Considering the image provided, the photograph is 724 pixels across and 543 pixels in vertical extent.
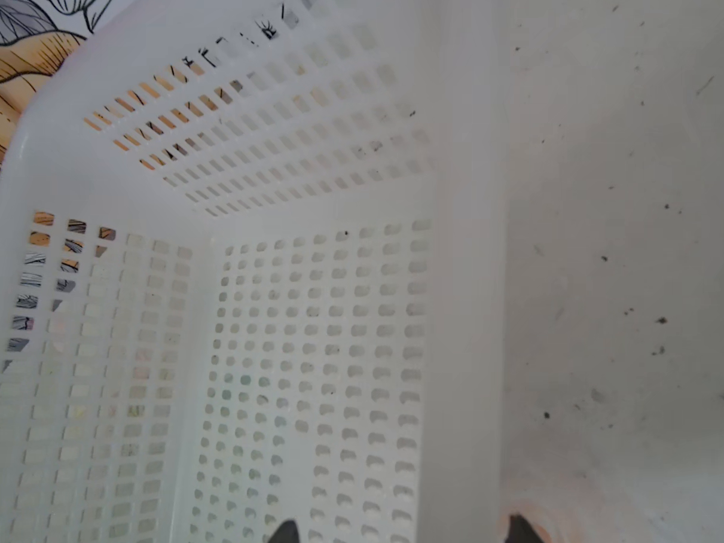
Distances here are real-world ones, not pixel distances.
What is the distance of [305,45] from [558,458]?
0.550 ft

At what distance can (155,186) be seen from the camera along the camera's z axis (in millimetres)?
236

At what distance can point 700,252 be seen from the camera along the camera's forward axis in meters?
0.13

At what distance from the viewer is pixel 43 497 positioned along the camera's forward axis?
193mm

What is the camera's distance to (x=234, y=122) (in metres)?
0.19

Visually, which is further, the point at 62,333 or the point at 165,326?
the point at 165,326

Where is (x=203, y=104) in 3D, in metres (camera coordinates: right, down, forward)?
(-0.065, -0.064, 0.184)

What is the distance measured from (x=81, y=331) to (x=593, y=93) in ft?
0.85

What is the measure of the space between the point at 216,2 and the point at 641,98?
0.516 ft

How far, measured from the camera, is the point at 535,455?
14.5cm

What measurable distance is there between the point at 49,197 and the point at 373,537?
21.0 cm

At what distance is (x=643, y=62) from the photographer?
0.15 meters

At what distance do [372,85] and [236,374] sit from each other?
163 millimetres

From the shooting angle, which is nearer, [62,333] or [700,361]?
[700,361]

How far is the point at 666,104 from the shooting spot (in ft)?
0.48

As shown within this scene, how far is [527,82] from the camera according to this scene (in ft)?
0.60

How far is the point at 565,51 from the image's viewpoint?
0.574 feet

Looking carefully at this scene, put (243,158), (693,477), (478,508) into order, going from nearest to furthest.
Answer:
(478,508) < (693,477) < (243,158)

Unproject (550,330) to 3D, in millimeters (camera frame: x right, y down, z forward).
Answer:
(76, 23, 152)

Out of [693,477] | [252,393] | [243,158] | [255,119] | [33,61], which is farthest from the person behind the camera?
[33,61]

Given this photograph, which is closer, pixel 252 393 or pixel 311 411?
pixel 311 411

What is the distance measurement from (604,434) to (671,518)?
0.099 feet

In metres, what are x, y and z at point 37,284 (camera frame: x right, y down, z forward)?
(-0.148, 0.007, 0.204)
